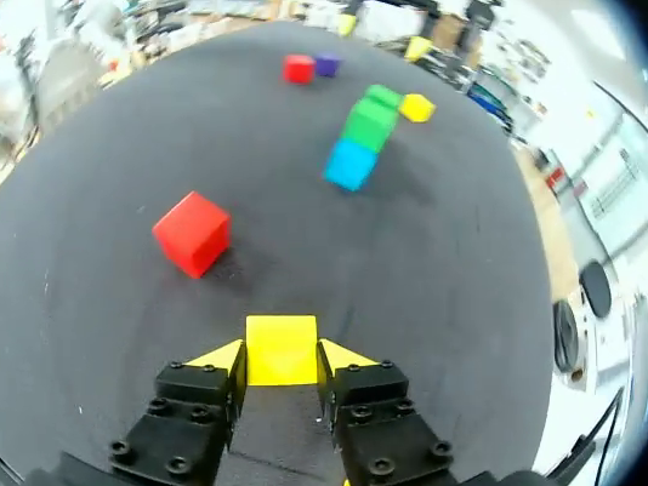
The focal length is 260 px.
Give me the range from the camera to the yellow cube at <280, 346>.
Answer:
about 10.4 cm
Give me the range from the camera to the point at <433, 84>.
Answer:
about 48.9 cm
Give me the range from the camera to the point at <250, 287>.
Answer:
about 14.4 cm
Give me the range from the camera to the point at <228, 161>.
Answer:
about 18.7 cm
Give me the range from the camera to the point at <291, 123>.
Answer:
about 23.5 cm
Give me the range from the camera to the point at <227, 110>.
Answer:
about 22.2 cm
